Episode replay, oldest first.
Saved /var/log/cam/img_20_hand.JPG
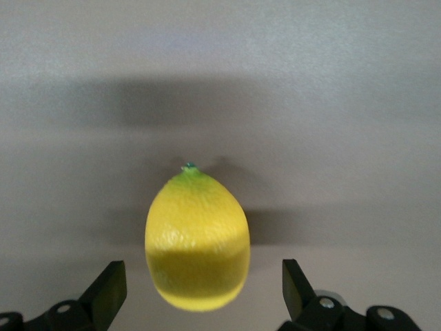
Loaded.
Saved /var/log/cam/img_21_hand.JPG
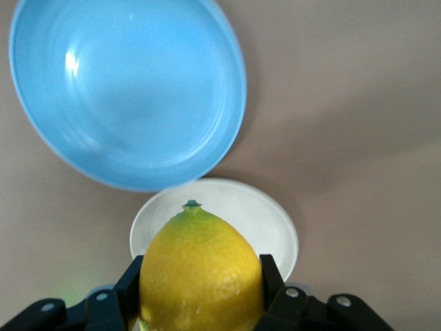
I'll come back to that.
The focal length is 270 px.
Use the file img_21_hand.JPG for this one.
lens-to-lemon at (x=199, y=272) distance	115 millimeters.
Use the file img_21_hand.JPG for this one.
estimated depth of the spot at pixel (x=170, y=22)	224 millimeters.
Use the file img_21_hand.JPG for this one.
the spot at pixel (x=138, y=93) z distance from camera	258 millimeters.
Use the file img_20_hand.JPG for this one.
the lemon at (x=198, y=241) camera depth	144 millimeters.
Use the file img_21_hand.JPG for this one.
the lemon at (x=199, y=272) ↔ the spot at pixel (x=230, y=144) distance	163 millimeters.
